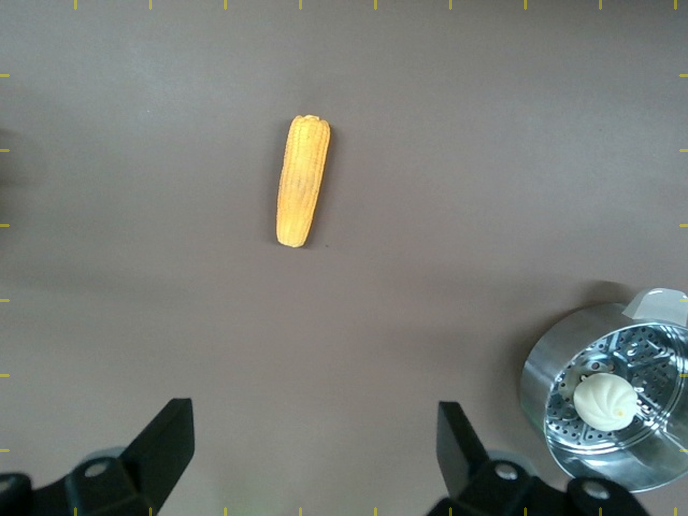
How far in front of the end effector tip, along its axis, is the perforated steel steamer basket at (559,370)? 12.9 in
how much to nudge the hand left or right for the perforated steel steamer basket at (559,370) 10.8 in right
